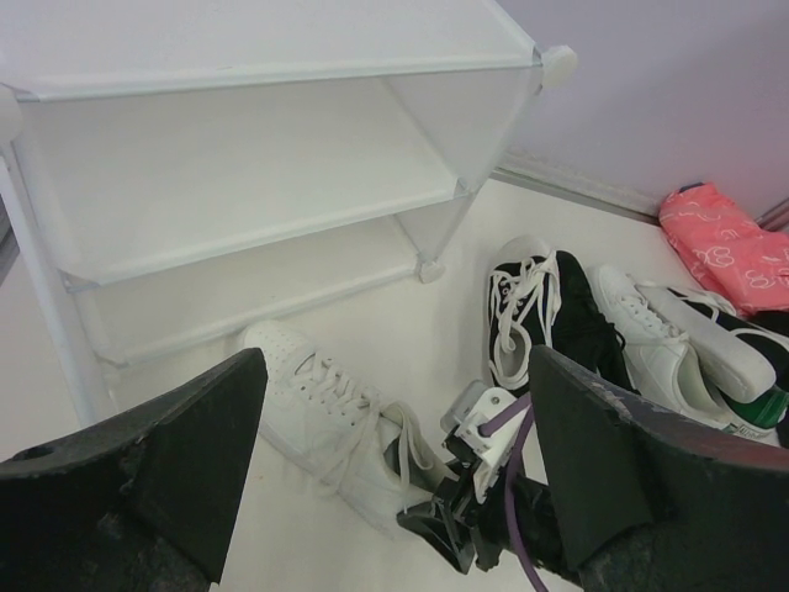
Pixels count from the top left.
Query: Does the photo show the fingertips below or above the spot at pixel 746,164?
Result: below
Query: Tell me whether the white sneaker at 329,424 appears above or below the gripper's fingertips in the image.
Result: below
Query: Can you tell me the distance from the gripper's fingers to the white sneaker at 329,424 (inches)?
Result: 13
